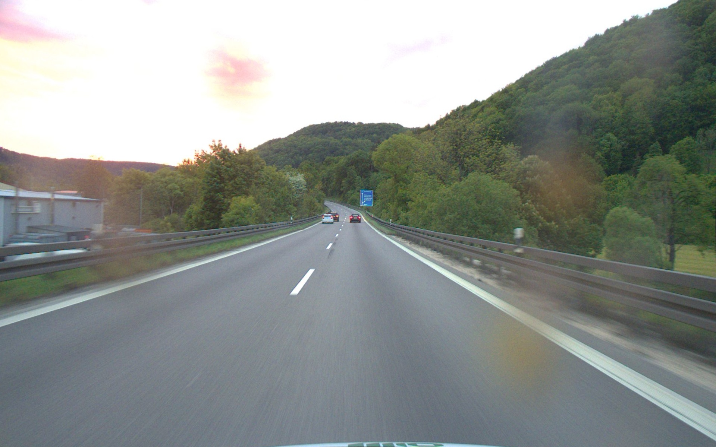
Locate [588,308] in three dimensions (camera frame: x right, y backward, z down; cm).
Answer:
(398, -1068, 150)

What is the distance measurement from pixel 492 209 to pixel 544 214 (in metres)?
7.17

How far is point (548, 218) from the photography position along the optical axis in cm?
6775

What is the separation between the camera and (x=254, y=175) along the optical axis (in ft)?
248

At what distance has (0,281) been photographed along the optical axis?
9735 mm

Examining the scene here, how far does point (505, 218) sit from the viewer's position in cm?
6137

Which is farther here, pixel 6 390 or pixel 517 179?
pixel 517 179

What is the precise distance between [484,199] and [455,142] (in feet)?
60.7

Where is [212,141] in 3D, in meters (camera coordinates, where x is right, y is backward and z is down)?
(-18.92, -75.14, -9.35)

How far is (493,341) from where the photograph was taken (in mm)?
7761

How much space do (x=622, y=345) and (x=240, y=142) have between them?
229 ft

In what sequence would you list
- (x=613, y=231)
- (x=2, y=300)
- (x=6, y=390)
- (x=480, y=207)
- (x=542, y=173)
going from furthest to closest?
(x=542, y=173)
(x=480, y=207)
(x=613, y=231)
(x=2, y=300)
(x=6, y=390)

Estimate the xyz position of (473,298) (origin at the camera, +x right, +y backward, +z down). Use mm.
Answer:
(2171, -11982, 1495)

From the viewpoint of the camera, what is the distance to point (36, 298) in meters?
10.9

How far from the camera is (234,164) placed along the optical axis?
234 feet

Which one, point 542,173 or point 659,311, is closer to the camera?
point 659,311

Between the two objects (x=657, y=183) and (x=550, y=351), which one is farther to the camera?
(x=657, y=183)

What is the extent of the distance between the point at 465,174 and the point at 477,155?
391cm

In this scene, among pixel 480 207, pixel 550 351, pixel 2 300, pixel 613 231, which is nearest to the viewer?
pixel 550 351

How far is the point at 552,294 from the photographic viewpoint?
516 inches

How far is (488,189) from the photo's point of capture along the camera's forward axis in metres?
61.3

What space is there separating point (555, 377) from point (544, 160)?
64.0m

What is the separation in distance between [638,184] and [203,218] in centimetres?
5026
